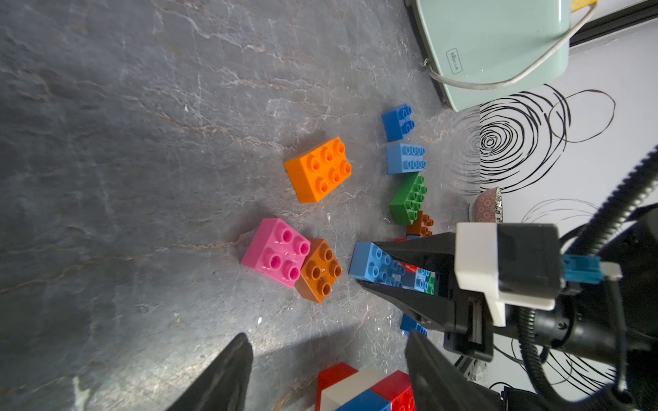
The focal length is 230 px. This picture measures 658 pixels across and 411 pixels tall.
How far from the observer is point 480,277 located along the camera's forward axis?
0.12 meters

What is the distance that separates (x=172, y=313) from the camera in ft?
0.38

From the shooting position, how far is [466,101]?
0.40 metres

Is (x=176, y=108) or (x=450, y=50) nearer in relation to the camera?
(x=176, y=108)

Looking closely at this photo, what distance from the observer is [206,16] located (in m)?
0.13

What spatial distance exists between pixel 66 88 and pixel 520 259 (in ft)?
0.70

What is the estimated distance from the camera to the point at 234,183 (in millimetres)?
142

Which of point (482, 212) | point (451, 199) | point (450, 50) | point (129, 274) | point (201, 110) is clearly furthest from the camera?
point (482, 212)

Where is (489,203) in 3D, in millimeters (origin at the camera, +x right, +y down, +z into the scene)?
(353, -3, 513)

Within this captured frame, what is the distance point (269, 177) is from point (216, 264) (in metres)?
0.06

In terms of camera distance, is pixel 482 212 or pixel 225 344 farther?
pixel 482 212

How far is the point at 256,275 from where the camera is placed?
0.495ft

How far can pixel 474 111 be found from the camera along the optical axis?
645 millimetres

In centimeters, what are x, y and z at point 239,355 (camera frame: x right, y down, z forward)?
(-3.2, 5.0, 8.1)

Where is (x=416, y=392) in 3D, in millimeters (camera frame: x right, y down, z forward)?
(32, 64, 84)

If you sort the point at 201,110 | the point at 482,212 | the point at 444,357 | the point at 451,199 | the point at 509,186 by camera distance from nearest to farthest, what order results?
the point at 444,357 → the point at 201,110 → the point at 451,199 → the point at 482,212 → the point at 509,186

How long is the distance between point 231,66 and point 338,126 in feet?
0.33

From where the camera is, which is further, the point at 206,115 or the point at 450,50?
the point at 450,50

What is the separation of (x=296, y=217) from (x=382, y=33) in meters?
0.25

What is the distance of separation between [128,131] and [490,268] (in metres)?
0.19

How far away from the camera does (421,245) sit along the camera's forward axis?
0.21 m

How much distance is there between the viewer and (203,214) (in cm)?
12.9

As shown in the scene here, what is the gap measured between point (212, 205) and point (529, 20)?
41.1 centimetres
